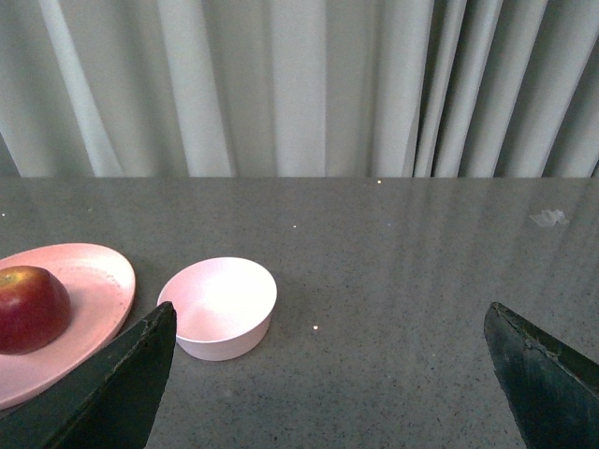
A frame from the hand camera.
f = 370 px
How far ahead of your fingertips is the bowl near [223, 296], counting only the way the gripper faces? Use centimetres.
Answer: 26.0 centimetres
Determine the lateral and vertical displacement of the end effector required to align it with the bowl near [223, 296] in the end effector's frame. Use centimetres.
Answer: left: 9.8 centimetres, then down: 21.6 centimetres
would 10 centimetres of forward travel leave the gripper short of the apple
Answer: yes
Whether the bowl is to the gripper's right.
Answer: no
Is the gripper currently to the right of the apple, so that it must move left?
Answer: yes
